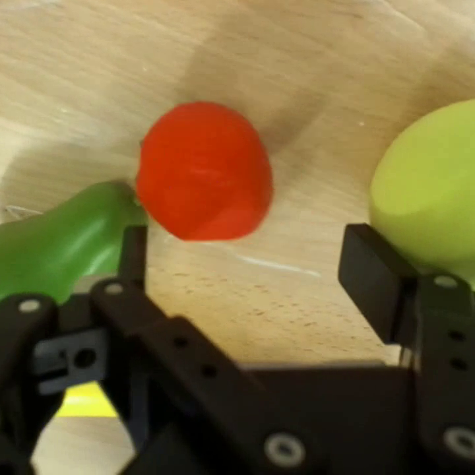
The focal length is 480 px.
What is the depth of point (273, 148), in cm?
18.2
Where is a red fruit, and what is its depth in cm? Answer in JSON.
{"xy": [204, 189], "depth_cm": 15.0}
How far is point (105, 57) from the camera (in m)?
0.17
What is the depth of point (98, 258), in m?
0.17
